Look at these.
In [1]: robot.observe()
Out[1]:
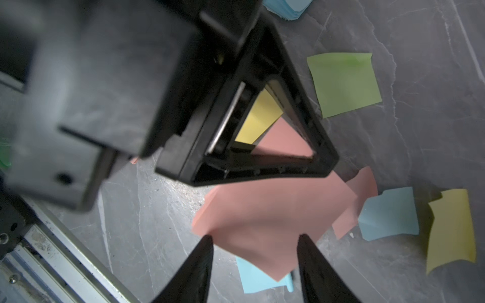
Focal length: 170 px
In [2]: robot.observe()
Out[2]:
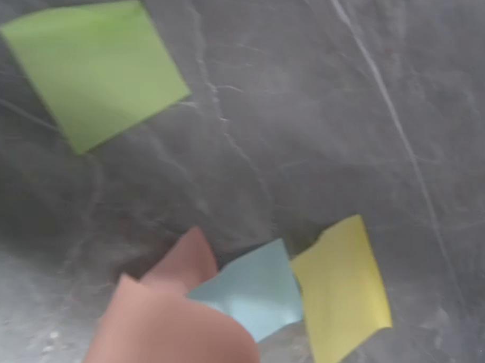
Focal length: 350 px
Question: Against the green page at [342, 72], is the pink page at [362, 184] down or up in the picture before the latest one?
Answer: down

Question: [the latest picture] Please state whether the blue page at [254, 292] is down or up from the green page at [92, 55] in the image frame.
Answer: down

